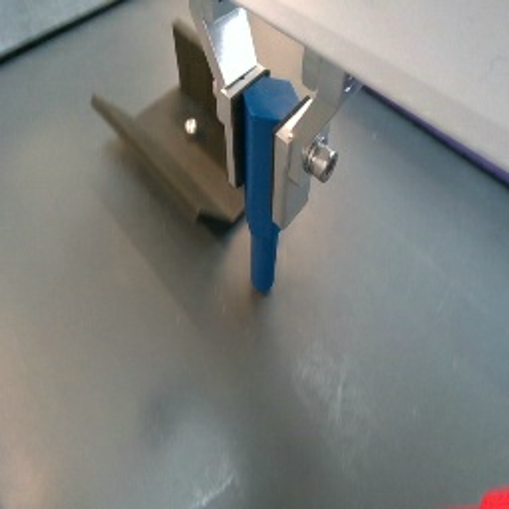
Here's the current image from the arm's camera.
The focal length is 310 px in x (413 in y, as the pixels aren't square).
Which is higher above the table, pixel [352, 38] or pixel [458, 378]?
pixel [352, 38]
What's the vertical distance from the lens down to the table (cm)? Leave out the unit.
18.0
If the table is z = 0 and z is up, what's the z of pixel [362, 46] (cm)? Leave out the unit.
14.1
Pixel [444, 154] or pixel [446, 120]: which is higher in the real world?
pixel [446, 120]
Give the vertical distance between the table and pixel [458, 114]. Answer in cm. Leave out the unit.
14.1
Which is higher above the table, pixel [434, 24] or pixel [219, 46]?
pixel [434, 24]
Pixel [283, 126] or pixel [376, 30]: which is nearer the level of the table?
pixel [283, 126]
